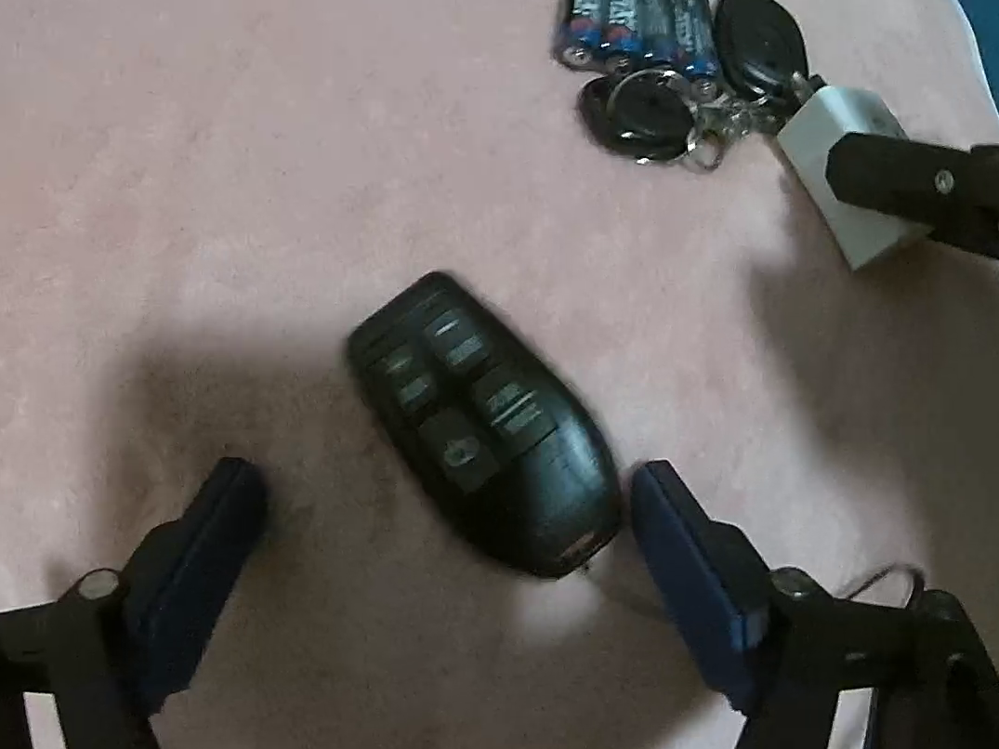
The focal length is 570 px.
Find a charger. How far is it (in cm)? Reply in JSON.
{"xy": [818, 187], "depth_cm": 13.1}
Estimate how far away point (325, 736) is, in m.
0.095
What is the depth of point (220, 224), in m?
0.126
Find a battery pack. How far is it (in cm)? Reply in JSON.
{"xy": [638, 16], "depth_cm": 14.8}
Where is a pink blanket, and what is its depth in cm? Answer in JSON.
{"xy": [267, 118], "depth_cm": 13.6}
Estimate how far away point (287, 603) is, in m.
0.103
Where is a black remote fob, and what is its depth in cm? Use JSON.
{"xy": [485, 434], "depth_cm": 10.2}
